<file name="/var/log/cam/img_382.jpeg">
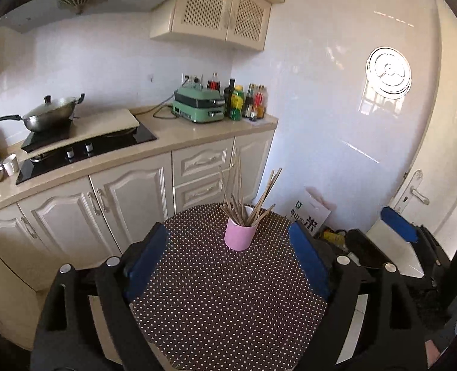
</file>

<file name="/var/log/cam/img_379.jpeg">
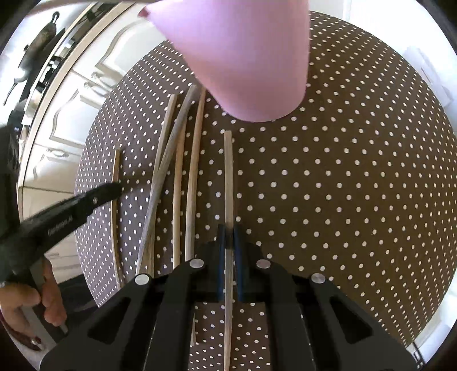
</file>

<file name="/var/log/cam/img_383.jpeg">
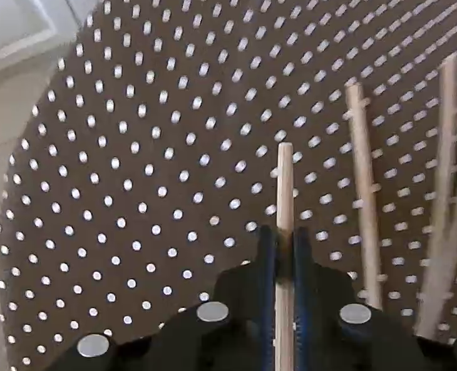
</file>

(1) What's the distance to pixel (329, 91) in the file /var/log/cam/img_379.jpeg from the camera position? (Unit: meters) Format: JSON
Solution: {"value_m": 0.113}
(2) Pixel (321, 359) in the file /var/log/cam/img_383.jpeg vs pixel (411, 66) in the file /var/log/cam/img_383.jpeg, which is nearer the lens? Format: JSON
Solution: {"value": "pixel (321, 359) in the file /var/log/cam/img_383.jpeg"}
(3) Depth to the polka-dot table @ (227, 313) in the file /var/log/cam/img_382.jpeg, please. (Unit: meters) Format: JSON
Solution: {"value_m": 0.354}
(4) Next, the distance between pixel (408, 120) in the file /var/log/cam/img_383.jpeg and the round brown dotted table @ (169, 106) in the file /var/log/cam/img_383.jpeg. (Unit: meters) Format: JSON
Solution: {"value_m": 0.119}
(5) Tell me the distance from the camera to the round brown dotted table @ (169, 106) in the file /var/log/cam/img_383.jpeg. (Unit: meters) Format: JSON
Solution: {"value_m": 0.174}
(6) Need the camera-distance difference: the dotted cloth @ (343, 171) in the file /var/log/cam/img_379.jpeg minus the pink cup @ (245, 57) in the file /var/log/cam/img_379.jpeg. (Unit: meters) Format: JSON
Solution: {"value_m": 0.042}
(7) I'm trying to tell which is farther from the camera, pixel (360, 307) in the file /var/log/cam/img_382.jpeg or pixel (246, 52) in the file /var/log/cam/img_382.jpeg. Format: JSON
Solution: {"value": "pixel (246, 52) in the file /var/log/cam/img_382.jpeg"}
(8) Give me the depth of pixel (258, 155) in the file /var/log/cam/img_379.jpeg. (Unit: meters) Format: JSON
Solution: {"value_m": 0.127}
